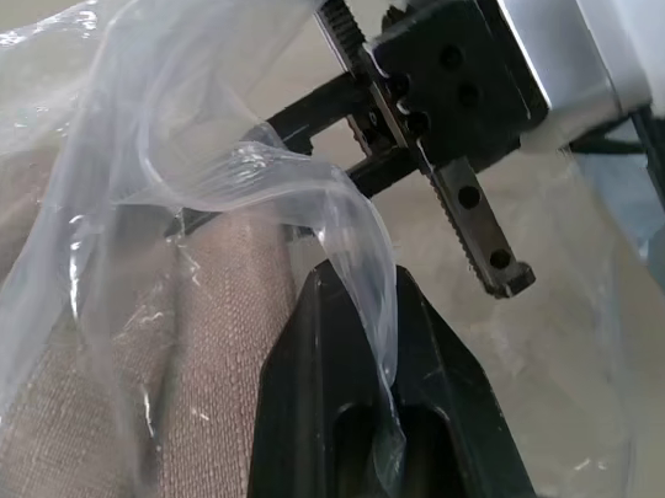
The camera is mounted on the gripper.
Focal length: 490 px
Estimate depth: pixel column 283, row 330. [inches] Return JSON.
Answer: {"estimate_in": 2.8}
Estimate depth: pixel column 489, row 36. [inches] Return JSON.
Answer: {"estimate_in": 3.4}
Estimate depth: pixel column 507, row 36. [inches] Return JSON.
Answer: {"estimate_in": 3.4}
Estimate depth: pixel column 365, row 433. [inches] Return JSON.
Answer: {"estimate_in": 2.4}
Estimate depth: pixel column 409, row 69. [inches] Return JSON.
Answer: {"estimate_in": 3.6}
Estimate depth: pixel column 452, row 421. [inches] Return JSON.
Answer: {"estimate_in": 2.3}
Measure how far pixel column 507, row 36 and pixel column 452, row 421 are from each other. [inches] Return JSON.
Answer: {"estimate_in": 2.6}
